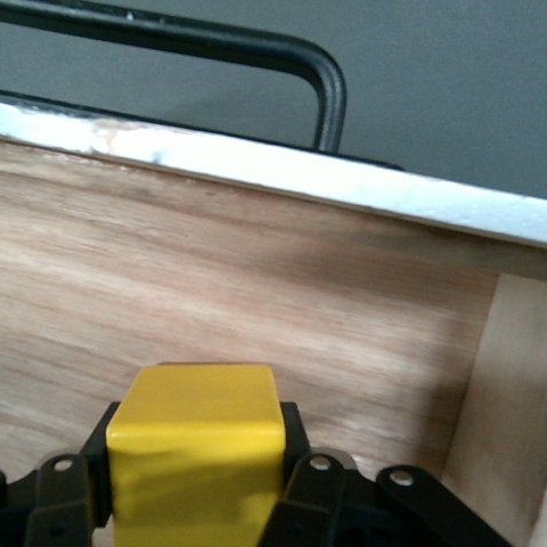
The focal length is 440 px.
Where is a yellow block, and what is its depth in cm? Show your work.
Pixel: (195, 435)
Endpoints: (109, 455), (282, 455)
Apparent size = 282 - 109 = 173 px
Real size ≈ 4.8 cm
Depth = focal length × real size / apparent size = 440 × 4.8 / 173 = 12.2 cm
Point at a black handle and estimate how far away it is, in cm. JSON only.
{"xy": [87, 19], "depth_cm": 12.9}
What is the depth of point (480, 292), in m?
0.166
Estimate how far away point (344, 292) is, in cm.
17.0
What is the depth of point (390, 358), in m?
0.173
